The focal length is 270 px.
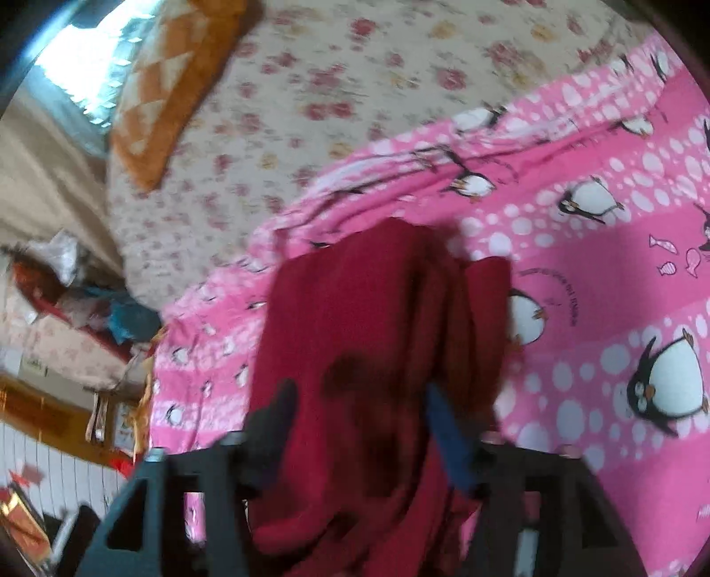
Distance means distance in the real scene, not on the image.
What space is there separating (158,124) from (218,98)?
13.1cm

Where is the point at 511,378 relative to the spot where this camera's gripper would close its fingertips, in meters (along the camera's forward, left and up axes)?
(0.007, -0.088, 0.000)

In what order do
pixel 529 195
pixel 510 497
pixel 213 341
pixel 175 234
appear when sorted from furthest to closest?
1. pixel 213 341
2. pixel 175 234
3. pixel 529 195
4. pixel 510 497

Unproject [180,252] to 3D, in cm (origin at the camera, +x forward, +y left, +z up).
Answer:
(50.4, 38.9, 13.6)

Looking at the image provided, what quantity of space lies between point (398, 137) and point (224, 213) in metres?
0.291

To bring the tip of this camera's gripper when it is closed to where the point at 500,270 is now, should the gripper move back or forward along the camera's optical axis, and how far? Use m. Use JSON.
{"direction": "forward", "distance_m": 0.031}

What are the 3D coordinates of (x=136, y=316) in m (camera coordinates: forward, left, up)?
(0.855, 0.907, -0.008)

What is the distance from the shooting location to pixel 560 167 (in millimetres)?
155

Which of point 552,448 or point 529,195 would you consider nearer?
point 552,448

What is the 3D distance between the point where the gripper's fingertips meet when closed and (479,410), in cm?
6.9

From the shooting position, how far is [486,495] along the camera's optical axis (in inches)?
2.16

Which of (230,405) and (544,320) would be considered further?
(230,405)

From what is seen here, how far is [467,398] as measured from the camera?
0.439ft

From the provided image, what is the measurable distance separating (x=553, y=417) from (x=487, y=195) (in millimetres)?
179

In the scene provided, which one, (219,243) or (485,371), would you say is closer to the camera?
(485,371)

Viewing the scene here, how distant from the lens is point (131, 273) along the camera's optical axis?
65.2cm

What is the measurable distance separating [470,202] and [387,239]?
0.097 m

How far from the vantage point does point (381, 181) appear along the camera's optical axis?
0.777ft

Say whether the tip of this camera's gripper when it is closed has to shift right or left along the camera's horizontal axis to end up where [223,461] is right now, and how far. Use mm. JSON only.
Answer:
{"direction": "left", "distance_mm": 40}

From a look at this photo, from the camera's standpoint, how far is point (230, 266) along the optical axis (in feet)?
1.232

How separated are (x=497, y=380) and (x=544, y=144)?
7.70 inches

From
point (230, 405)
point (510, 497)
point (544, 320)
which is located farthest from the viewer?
point (230, 405)

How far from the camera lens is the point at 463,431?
0.082 m

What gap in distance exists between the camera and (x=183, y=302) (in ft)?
1.740

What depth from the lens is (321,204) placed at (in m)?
0.265

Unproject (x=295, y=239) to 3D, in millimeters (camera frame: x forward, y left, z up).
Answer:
(319, 74, 92)

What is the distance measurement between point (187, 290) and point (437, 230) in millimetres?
553
